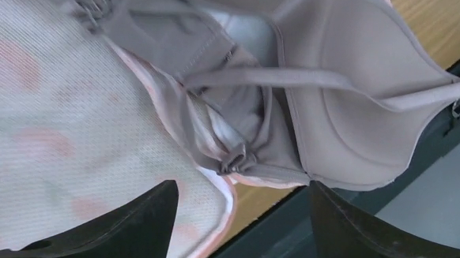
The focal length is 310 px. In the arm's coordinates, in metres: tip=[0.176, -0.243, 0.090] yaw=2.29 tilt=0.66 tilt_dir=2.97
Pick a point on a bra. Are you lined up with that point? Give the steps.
Bra: pixel (356, 105)
Where the gripper would land if it went straight down: (197, 141)
Gap right in the image ~ 0.101 m
Gap up in the image ~ 0.015 m
Image right, in the arm's axes = (cos(yaw), sin(yaw)) = (cos(2.29), sin(2.29)) = (-0.659, 0.752)
Image up, in the arm's axes = (-sin(yaw), cos(yaw)) = (-0.752, -0.659)
Move = gap right * image right + gap up * image up = 0.101 * (-0.659, 0.752) + 0.015 * (-0.752, -0.659) = (-0.078, 0.066) m
Goal = tip + move = (0.176, -0.243) + (-0.078, 0.066) = (0.098, -0.177) m
Distance to move = sqrt((-0.078)**2 + 0.066**2) = 0.102 m
Lined up (within 0.02 m)? 0.102 >= 0.02, so no
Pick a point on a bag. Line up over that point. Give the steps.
Bag: pixel (63, 129)
Where the gripper would land if it went straight down: (197, 141)
Gap right in the image ~ -0.069 m
Gap up in the image ~ 0.015 m
Image right, in the arm's axes = (cos(yaw), sin(yaw)) = (cos(2.29), sin(2.29)) = (-0.659, 0.752)
Image up, in the arm's axes = (-sin(yaw), cos(yaw)) = (-0.752, -0.659)
Move = gap right * image right + gap up * image up = -0.069 * (-0.659, 0.752) + 0.015 * (-0.752, -0.659) = (0.034, -0.062) m
Goal = tip + move = (0.176, -0.243) + (0.034, -0.062) = (0.210, -0.305) m
Distance to move = sqrt(0.034**2 + (-0.062)**2) = 0.071 m
Already lined up (within 0.02 m)? 0.071 >= 0.02, so no
